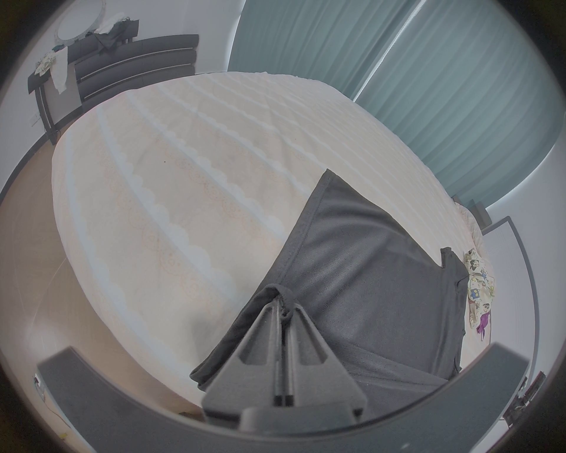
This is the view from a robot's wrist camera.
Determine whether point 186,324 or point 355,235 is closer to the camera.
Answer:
point 186,324
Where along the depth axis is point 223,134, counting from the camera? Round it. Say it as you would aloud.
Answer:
twenty-one centimetres
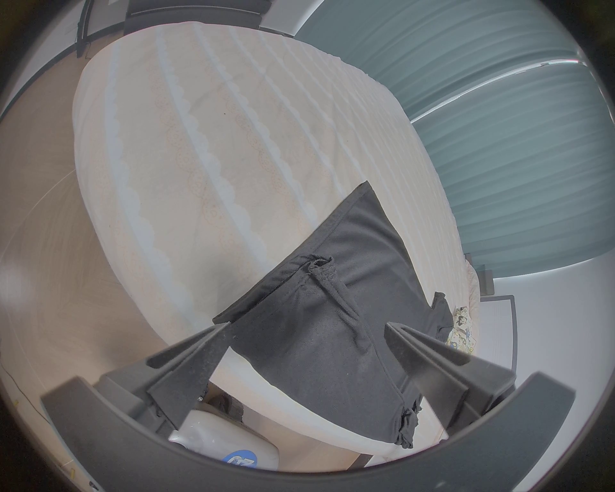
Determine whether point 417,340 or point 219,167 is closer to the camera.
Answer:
point 417,340
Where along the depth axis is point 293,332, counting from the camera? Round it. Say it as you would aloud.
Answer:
fifteen centimetres
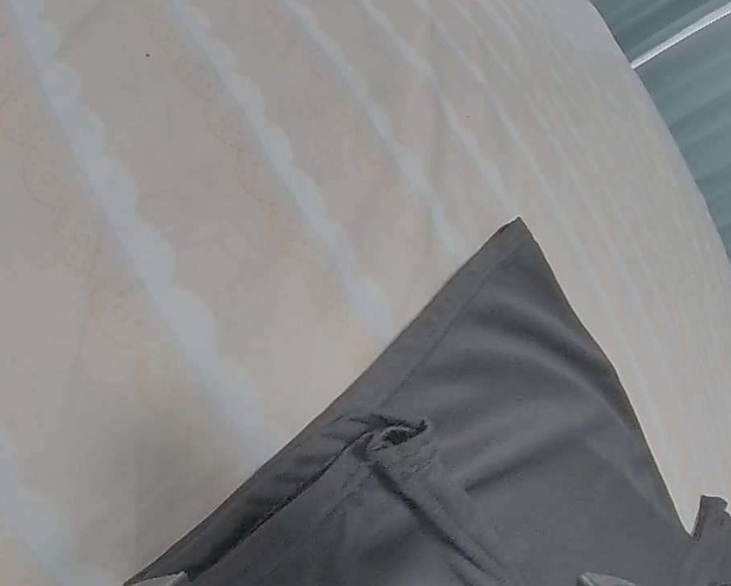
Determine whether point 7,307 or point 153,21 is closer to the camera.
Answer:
point 7,307
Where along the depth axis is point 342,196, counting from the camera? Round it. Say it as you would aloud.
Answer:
twenty-one centimetres
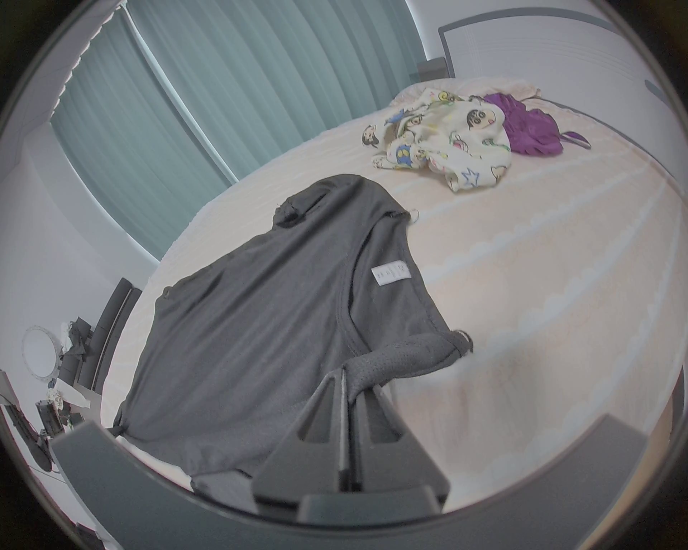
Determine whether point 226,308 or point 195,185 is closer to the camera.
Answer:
point 226,308
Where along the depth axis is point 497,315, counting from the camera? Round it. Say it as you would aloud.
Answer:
eleven centimetres
